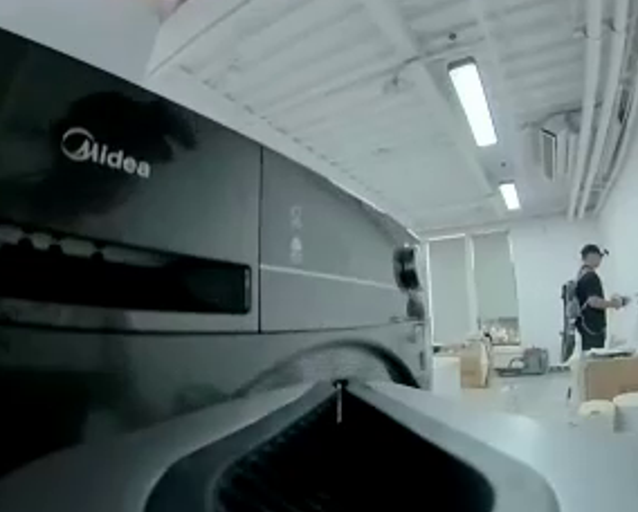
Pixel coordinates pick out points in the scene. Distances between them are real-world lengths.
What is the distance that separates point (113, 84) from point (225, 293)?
130mm

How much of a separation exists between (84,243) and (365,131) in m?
3.436

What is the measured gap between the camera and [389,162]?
3.940 metres

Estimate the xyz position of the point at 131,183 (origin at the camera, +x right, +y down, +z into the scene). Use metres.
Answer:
(-0.094, -0.035, 0.155)

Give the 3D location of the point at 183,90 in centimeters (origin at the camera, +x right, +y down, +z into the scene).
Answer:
(-112.2, -132.6, 248.1)

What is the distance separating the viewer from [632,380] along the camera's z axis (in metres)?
1.730

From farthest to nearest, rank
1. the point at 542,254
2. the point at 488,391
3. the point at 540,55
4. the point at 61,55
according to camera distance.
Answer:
the point at 542,254, the point at 488,391, the point at 540,55, the point at 61,55

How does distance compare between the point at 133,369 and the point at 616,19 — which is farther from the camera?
the point at 616,19

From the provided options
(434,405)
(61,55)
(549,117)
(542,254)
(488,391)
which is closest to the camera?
(434,405)

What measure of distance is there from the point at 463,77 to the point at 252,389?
2316 millimetres

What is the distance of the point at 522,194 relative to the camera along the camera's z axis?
171.99 inches

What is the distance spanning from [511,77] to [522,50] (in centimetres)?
31.5

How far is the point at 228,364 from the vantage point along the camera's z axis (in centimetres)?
18.5

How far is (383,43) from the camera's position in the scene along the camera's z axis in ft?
6.895

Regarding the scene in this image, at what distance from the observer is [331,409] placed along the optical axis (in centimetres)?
10.4

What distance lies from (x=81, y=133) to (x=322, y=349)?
8.32 inches

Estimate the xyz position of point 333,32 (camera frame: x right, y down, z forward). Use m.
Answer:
(0.090, -1.525, 2.033)

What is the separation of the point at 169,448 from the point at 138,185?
0.129m

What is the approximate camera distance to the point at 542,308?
4.607 metres

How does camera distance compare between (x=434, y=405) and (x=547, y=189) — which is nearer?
(x=434, y=405)

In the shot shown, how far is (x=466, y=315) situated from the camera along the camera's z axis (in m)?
5.061

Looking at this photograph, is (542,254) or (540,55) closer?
(540,55)

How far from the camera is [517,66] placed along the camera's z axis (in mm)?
2171
